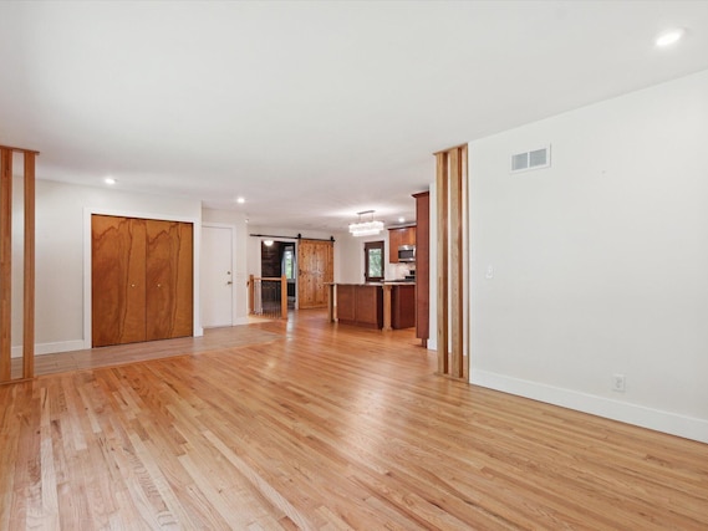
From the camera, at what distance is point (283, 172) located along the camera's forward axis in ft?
16.2

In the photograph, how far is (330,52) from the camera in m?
2.27

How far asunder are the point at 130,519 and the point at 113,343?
501cm

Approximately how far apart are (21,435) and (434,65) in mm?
3872

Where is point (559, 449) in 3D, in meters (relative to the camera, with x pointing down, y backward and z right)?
(1.21, -2.46, 1.35)

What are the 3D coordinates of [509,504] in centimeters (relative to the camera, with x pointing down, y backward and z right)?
(120, -188, 78)

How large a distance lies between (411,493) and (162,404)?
2.36 m

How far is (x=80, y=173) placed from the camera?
4.97 metres

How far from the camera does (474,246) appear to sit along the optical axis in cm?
392

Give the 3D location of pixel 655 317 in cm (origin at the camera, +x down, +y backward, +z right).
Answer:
(39, -278, 222)

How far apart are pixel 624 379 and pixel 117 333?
666cm

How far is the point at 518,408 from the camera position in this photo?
3190mm

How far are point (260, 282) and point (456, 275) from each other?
761 centimetres

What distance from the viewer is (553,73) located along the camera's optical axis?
2.55m

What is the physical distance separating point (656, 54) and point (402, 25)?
1.65 m

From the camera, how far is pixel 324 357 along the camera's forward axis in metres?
5.03

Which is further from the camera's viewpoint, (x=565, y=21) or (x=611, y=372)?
(x=611, y=372)

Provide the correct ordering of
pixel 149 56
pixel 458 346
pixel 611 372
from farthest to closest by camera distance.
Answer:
pixel 458 346 > pixel 611 372 > pixel 149 56

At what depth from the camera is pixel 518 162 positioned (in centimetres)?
355

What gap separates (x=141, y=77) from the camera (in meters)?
2.53

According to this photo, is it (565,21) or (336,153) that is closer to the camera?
(565,21)

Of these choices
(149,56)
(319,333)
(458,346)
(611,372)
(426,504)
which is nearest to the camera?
(426,504)

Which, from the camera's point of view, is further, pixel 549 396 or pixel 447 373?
pixel 447 373
